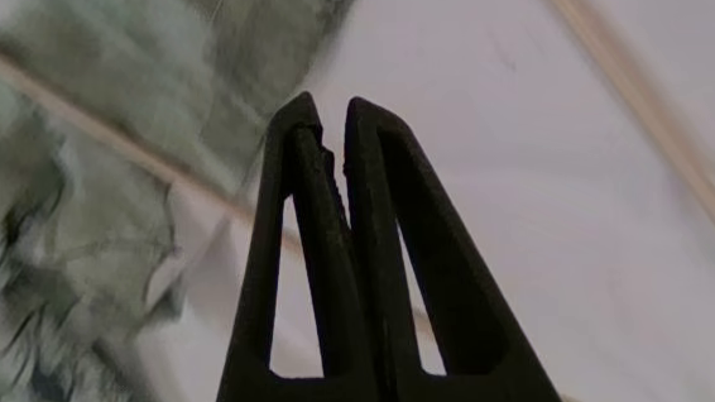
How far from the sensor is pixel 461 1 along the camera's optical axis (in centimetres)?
15.9

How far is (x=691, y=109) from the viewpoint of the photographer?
153mm

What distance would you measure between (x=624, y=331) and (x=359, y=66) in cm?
8.3

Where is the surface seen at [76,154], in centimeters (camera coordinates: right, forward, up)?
(-7.8, 21.7, 1.3)

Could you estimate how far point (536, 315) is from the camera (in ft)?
0.641

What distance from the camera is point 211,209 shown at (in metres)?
0.215

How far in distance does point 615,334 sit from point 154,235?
119 mm

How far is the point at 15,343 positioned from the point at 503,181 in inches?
6.93

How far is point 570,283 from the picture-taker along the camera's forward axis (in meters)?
0.186

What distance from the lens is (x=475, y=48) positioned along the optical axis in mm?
163

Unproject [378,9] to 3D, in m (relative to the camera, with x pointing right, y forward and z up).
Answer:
(0.004, 0.170, 0.040)

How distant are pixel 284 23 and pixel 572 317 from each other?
93mm

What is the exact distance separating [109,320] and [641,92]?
162mm

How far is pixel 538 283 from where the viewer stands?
190mm

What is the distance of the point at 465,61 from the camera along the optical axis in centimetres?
16.5

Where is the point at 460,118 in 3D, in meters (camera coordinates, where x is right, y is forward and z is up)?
(0.021, 0.173, 0.018)

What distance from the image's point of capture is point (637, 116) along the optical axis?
15.7 centimetres

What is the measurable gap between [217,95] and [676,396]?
0.414 feet
